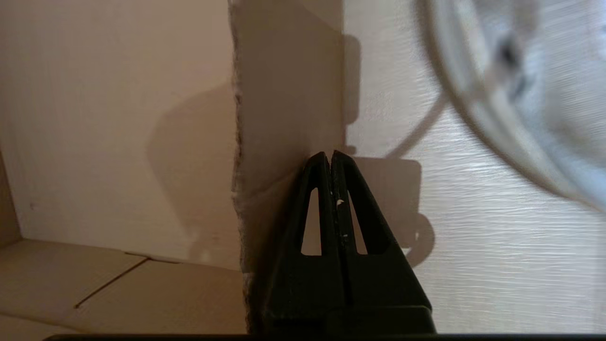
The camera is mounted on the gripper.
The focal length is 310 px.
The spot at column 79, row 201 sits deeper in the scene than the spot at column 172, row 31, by 2.4 in.
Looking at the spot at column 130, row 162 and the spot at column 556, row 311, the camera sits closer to the spot at column 556, row 311.
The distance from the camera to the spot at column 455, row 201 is 7.2 in.
